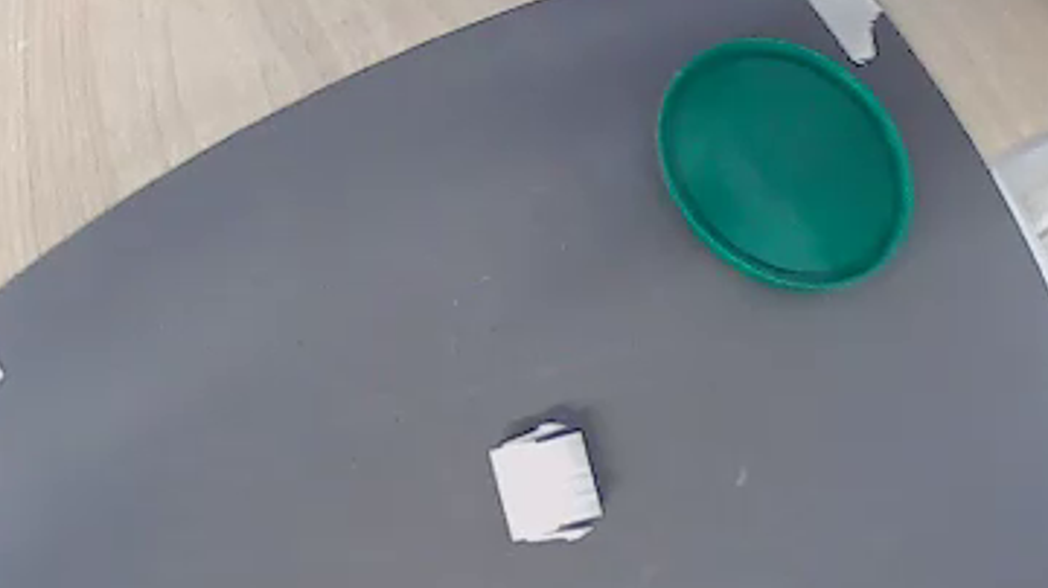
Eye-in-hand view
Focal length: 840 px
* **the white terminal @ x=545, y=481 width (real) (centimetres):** 2.6
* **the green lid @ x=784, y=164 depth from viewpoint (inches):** 9.5
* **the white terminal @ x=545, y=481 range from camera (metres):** 0.213
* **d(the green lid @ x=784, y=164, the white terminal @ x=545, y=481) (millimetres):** 123
